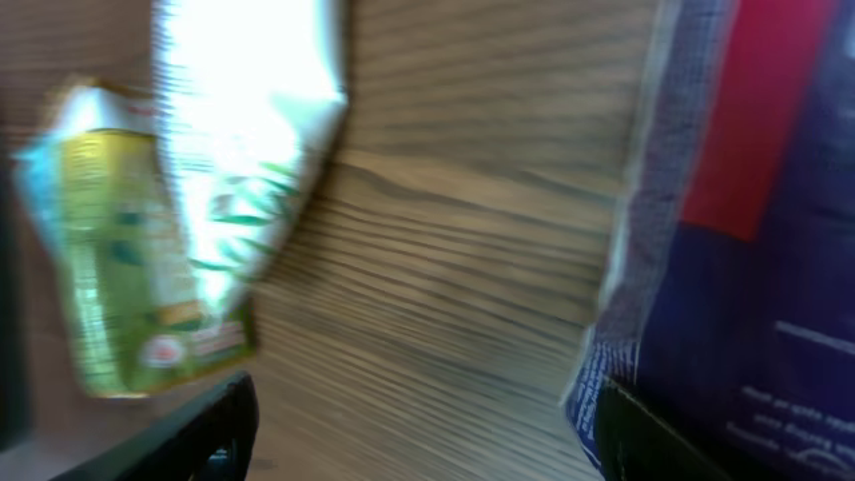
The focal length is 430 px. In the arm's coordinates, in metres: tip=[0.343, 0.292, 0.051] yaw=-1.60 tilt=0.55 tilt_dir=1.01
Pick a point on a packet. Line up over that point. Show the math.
Packet: at (150, 341)
Where the gripper would land: (509, 314)
Error right in the image ≈ -0.140 m
Error up in the image ≈ -0.022 m
Image right, in the arm's axes = (cos(yaw), sin(yaw)) = (cos(-1.60), sin(-1.60)) = (-0.029, -1.000)
Image up, in the arm's axes = (-sin(yaw), cos(yaw)) = (1.000, -0.029)
Move = error right · image right + error up · image up = -0.140 · (-0.029, -1.000) + (-0.022) · (1.000, -0.029) = (-0.018, 0.141) m
Goal = tip + move = (0.343, 0.292) + (-0.018, 0.141) = (0.325, 0.433) m
Length of the move = √((-0.018)² + 0.141²) = 0.142 m
Already lined up (within 0.02 m)? 0.142 ≥ 0.02, so no
